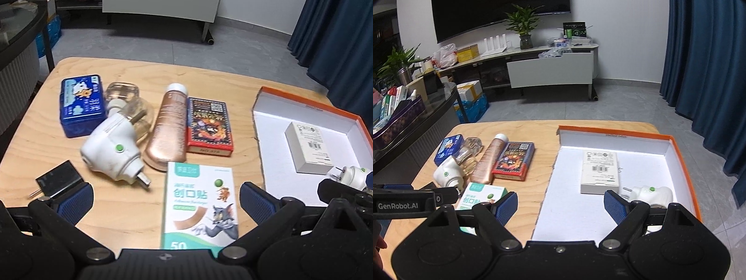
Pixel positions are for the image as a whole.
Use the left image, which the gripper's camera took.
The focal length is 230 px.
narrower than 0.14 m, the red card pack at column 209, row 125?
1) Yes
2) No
1
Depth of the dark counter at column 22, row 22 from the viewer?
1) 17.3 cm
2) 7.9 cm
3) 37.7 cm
3
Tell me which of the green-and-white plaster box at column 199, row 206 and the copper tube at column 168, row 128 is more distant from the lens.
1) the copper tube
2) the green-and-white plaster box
1
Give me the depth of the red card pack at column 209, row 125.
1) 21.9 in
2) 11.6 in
2
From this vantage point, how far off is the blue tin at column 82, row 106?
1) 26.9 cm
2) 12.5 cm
1
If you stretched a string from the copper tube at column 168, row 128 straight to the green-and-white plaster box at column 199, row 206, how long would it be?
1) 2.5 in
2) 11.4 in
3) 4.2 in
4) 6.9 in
3
